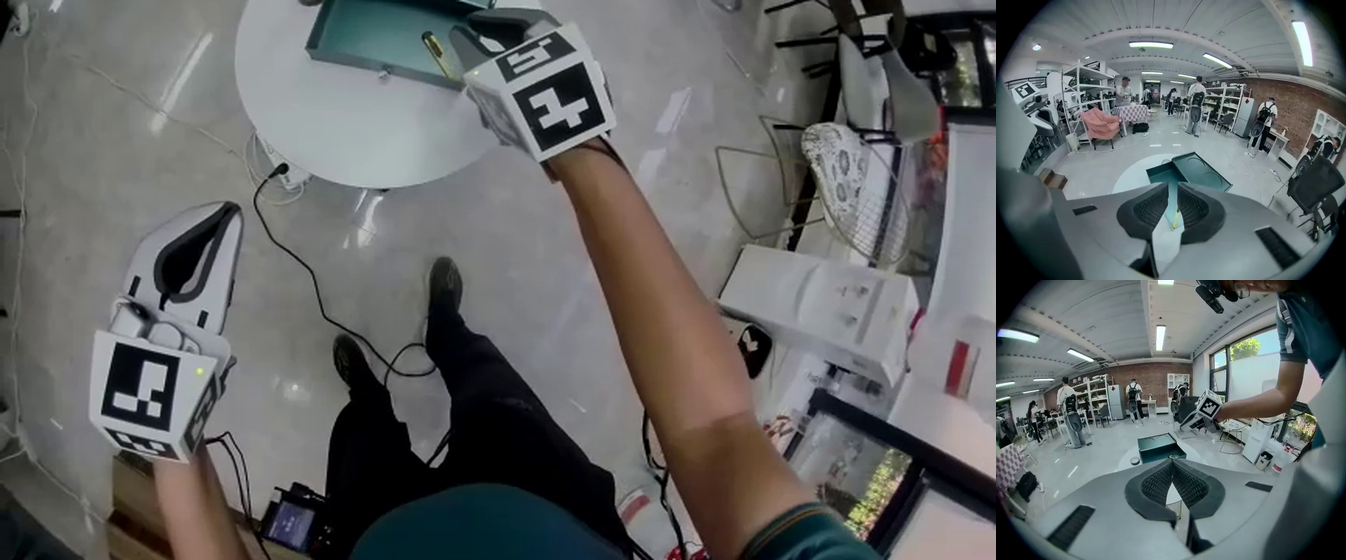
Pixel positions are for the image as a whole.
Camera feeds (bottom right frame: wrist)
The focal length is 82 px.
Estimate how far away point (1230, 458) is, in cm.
129.4
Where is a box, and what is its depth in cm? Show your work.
Pixel: (1160, 447)
Endpoints: (1138, 450), (1178, 445)
Apparent size = √((1178 - 1138)² + (450 - 445)²) = 40 px
Physical size ≈ 25.6 cm
Distance = focal length · physical size / apparent size = 82 · 25.6 / 40 = 52.5 cm
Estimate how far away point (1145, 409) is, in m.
4.094
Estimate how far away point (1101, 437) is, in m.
1.965
